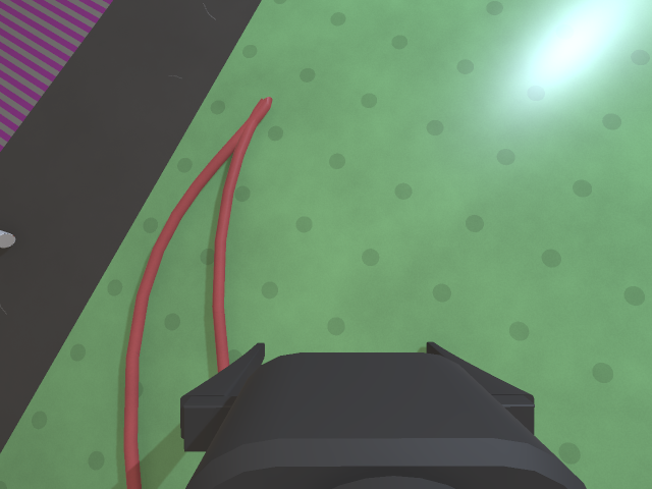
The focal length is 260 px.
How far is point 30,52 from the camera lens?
1.02 meters

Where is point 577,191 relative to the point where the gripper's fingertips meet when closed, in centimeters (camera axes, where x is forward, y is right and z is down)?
(0.5, 13.9, -9.2)

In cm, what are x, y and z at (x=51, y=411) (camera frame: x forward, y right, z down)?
(16.7, -17.4, 10.6)

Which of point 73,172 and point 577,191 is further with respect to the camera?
point 73,172

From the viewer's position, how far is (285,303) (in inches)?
6.40

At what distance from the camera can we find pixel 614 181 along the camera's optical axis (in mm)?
155

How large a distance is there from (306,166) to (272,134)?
33 mm

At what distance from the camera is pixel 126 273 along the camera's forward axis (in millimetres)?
174

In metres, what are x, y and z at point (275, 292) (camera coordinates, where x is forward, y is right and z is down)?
(0.164, -0.032, 0.030)

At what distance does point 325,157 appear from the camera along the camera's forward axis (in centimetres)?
17.2

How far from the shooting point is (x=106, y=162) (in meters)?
0.19

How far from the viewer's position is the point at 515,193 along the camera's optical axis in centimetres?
15.9

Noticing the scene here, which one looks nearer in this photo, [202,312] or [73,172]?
[202,312]

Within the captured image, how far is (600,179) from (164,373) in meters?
0.29

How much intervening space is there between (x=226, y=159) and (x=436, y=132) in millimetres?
138

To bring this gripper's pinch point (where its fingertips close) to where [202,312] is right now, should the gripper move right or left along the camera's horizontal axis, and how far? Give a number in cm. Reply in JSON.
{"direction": "left", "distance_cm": 9.0}

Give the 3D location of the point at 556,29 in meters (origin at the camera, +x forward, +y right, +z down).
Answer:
(0.170, 0.149, -0.139)

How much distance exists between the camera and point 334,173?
170 millimetres

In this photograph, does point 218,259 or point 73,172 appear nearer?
point 218,259

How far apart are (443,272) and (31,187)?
0.29 metres

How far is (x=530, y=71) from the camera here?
168 millimetres

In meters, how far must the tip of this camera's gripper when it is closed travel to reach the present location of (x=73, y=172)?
0.23

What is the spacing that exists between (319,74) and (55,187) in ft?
0.67

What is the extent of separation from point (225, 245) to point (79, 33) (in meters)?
1.47
